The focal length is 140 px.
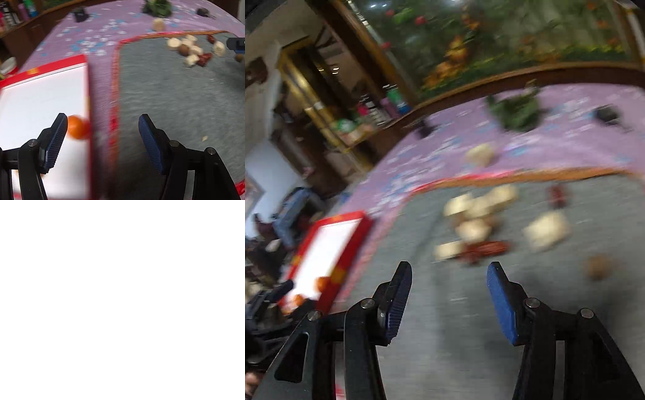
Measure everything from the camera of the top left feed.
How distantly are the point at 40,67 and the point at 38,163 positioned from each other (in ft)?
0.887

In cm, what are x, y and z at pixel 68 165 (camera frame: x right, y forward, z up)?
(-6.7, 15.7, -8.8)

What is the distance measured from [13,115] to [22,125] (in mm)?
46

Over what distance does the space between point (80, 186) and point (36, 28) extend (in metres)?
1.623

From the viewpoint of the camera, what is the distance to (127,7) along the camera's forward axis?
1.786 feet

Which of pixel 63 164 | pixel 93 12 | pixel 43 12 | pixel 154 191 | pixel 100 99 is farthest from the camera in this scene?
pixel 43 12

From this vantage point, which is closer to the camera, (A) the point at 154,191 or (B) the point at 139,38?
(A) the point at 154,191

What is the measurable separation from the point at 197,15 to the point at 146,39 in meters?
0.333

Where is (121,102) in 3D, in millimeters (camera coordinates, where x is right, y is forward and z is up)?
(-2, 215, -5)

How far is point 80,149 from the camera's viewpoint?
170 mm

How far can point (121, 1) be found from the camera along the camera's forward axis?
62.3 cm

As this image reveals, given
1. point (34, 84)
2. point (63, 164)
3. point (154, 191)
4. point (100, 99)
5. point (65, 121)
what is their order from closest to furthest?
1. point (65, 121)
2. point (154, 191)
3. point (63, 164)
4. point (100, 99)
5. point (34, 84)

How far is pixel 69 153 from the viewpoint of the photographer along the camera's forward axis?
0.167m

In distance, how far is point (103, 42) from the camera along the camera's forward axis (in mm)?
355

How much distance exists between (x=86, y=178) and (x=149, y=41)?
305 mm

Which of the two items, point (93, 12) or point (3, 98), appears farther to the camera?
point (93, 12)

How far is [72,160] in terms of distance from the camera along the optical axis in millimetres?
161

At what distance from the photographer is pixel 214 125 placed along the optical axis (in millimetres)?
167

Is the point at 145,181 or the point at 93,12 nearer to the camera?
the point at 145,181

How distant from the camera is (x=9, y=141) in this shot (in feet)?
0.581

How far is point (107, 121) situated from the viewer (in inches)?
7.91

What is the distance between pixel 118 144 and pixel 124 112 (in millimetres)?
52

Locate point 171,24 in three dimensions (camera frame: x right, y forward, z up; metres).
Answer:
(0.169, 0.373, 0.232)
